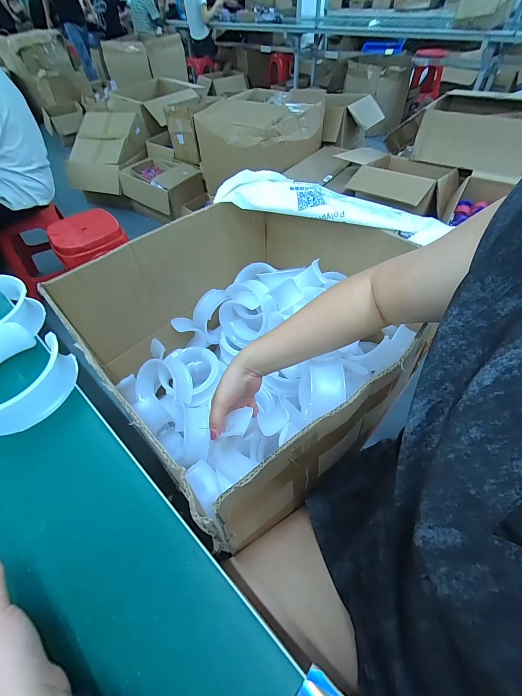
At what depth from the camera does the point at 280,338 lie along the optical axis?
1.421 ft

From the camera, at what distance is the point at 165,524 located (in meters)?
0.310

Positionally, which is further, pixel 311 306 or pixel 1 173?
pixel 1 173

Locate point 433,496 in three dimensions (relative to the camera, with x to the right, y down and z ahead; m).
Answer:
(0.124, 0.107, 0.213)

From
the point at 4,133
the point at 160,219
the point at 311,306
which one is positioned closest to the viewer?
the point at 311,306

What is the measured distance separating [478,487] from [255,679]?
0.226 meters

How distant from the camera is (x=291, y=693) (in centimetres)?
22.6

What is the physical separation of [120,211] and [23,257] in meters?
0.940

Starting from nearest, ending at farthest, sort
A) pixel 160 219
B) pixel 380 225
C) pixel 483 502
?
pixel 483 502 → pixel 380 225 → pixel 160 219

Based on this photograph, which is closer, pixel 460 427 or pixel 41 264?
pixel 460 427

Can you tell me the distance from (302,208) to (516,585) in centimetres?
60.5

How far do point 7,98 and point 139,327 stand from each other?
124.3 centimetres

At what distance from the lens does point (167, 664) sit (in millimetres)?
237

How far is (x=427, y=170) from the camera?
1.198 m

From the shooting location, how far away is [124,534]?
11.97 inches

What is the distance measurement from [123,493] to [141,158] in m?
2.476

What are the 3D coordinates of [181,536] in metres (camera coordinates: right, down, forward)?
(-0.080, 0.191, 0.299)

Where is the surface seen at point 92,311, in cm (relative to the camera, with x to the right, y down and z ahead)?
(-33.8, -7.3, 59.2)

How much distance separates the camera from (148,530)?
1.007ft

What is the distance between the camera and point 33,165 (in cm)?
125.8

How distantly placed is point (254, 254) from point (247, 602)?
746 mm

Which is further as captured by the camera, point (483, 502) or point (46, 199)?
point (46, 199)

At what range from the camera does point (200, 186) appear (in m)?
1.948
